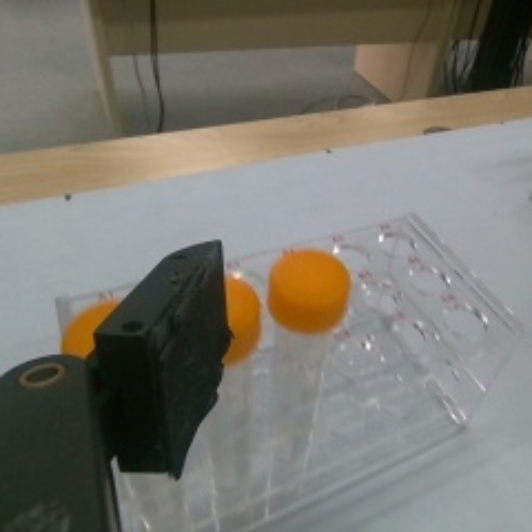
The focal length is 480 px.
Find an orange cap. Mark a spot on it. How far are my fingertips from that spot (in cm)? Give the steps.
Where the fingertips would meet: at (374, 274), depth ~ 11.2 cm
Orange cap: at (307, 289), depth ~ 11.8 cm
Forward = object depth - fingertip depth = 11.8 - 11.2 = 0.6 cm
Right of the fingertips ~ -1.6 cm
Down from the fingertips ~ 0.4 cm
Distance = sqrt(forward**2 + right**2 + down**2) = sqrt(0.6**2 + (-1.6)**2 + 0.4**2) = 1.8 cm
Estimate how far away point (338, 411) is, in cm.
15.5
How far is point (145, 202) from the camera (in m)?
0.326
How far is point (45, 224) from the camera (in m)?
0.299
